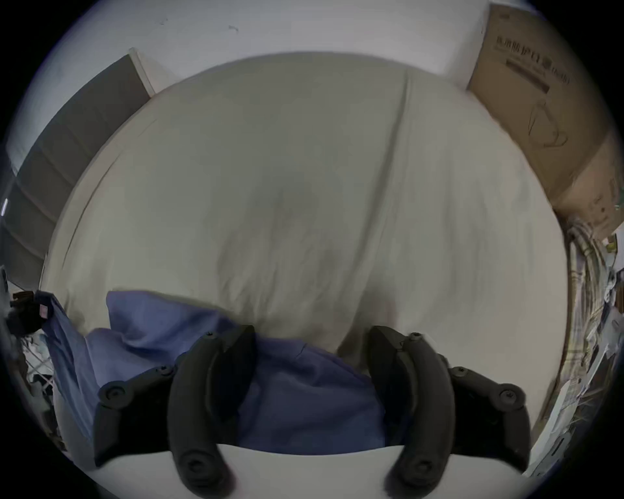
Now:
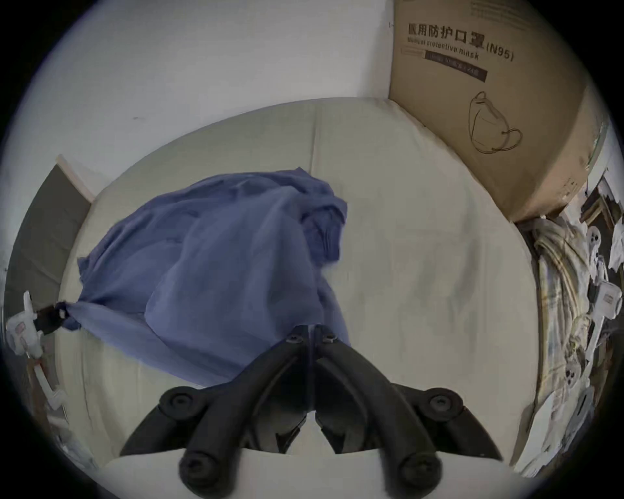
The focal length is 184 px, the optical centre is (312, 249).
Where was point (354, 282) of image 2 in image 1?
[447, 146]
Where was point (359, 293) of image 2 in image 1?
[451, 153]
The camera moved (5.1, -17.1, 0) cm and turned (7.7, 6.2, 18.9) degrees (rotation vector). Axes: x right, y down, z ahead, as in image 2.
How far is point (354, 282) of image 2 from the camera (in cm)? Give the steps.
Match in image 1: (447, 146)
Lens distortion: too large to triangulate
Estimated depth ≈ 18.3 cm
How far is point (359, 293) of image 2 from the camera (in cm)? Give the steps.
Match in image 1: (451, 153)
Lens distortion: too large to triangulate
Estimated depth ≈ 17.8 cm
